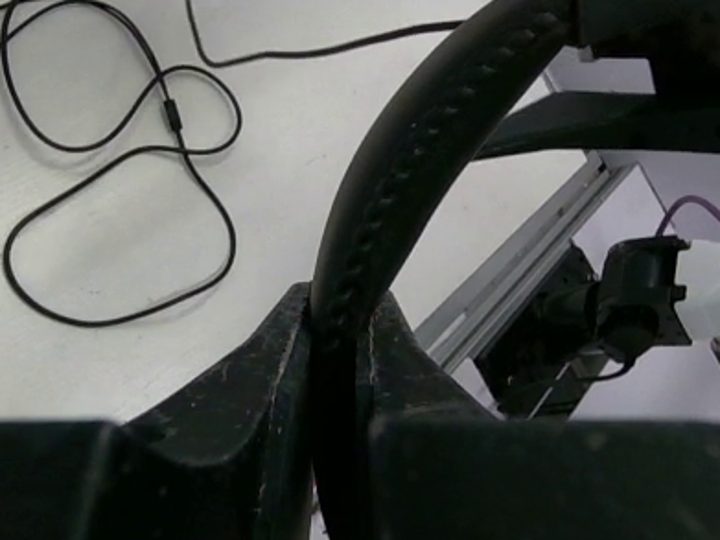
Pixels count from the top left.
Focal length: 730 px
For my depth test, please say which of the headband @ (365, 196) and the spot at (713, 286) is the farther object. The spot at (713, 286) sits farther back.
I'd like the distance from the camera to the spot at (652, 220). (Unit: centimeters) The camera is 84.7 cm from the spot at (652, 220).
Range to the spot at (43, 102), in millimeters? I'd estimate 433 mm.
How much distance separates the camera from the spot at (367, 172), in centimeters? That's 11.0 cm.
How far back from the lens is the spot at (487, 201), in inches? I'd estimate 26.5 in.
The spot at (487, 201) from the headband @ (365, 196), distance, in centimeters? Just about 57.7 cm.
